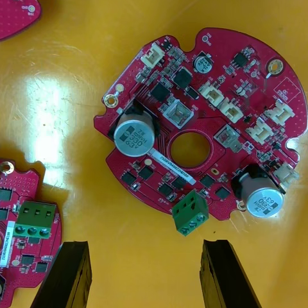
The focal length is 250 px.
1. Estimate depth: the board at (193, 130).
Around 113 millimeters.
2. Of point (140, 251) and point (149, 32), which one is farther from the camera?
Point (140, 251).
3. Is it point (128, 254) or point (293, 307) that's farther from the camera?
Point (293, 307).
